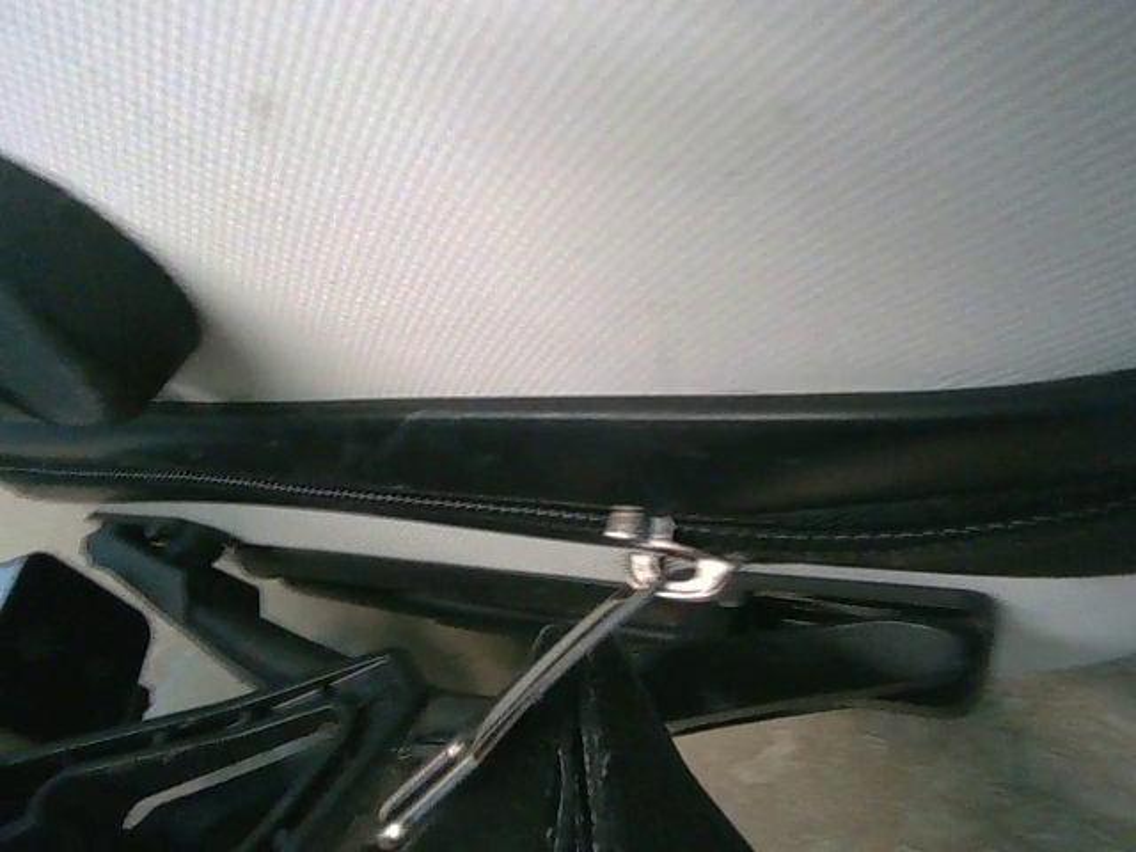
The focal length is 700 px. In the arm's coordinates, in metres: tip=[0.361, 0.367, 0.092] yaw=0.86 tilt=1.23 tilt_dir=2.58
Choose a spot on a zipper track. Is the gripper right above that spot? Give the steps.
Zipper track: pixel (561, 519)
Spot straight below the gripper: (724, 795)
Gap right in the picture ≈ 0.008 m, ignoring height (the point only appears left of the landing spot because of the viewpoint)
Gap up in the picture ≈ 0.007 m
Picture right, in the arm's axes = (cos(yaw), sin(yaw)) = (cos(0.86), sin(0.86)) = (0.652, 0.758)
Picture up, in the arm's axes = (-sin(yaw), cos(yaw)) = (-0.758, 0.652)
Move = gap right × picture right + gap up × picture up = 0.008 × (0.652, 0.758) + 0.007 × (-0.758, 0.652) = (0.000, 0.011) m
Target = tip + move = (0.361, 0.367) + (0.000, 0.011) = (0.361, 0.378) m
Length of the move = √(0.000² + 0.011²) = 0.011 m
Lined up (within 0.02 m)? 0.011 < 0.02, so yes
